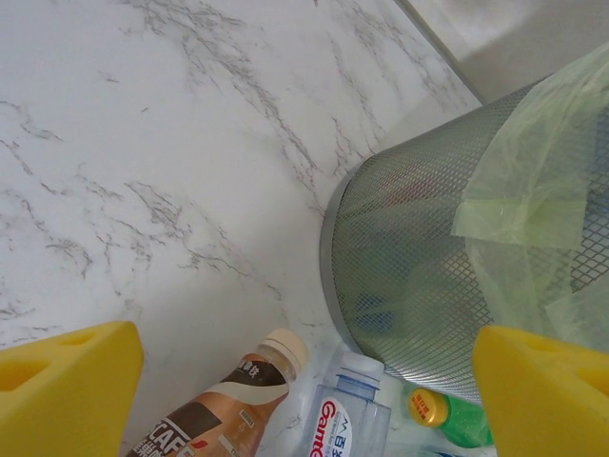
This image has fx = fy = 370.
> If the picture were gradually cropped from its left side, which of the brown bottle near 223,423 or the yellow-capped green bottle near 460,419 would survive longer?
the yellow-capped green bottle
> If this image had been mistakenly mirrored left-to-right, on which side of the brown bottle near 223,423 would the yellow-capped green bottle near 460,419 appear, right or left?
left
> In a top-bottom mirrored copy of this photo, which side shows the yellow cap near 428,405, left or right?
right
